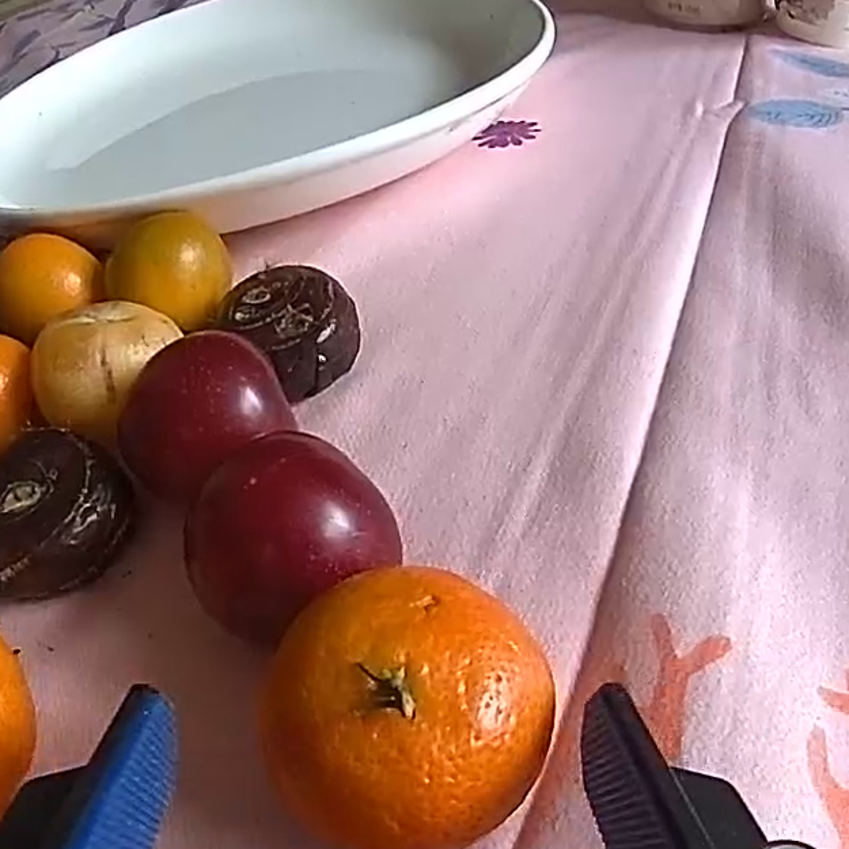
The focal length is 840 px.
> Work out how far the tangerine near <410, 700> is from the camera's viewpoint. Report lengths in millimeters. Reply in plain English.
Depth: 108 mm.
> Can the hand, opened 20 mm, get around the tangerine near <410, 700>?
No
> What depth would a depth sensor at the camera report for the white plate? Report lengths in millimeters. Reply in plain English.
Its depth is about 340 mm.
